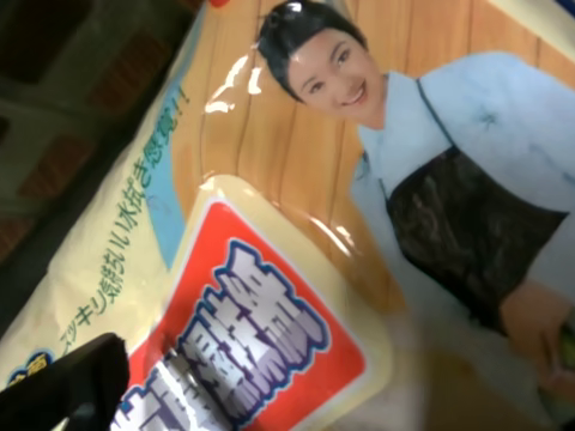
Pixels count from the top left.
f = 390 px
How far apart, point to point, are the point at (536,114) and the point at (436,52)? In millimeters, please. 27 millimeters
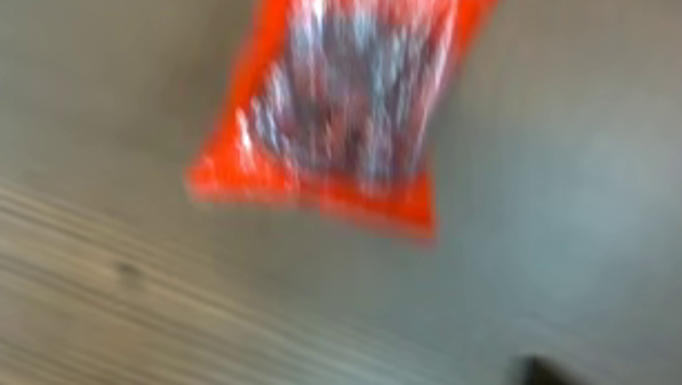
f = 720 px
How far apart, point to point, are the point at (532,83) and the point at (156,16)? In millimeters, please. 182 millimeters
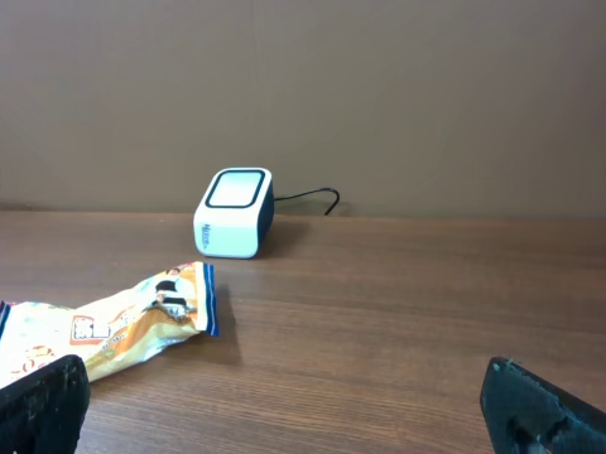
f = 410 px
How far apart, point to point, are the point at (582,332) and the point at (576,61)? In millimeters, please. 327 millimeters
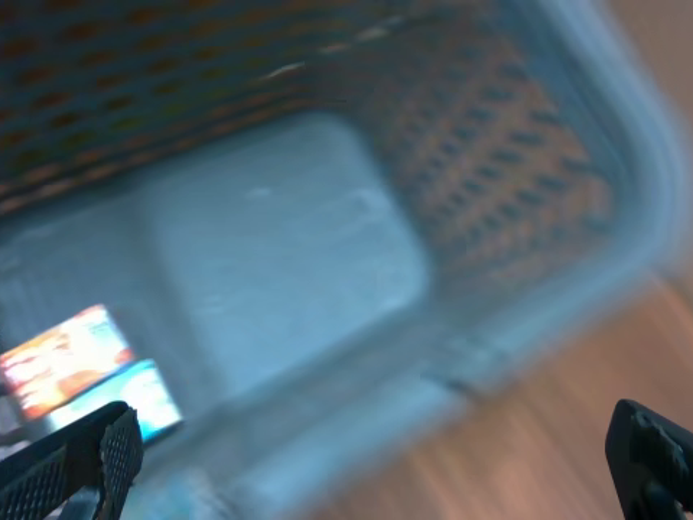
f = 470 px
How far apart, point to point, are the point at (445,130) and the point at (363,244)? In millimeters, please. 138 millimeters
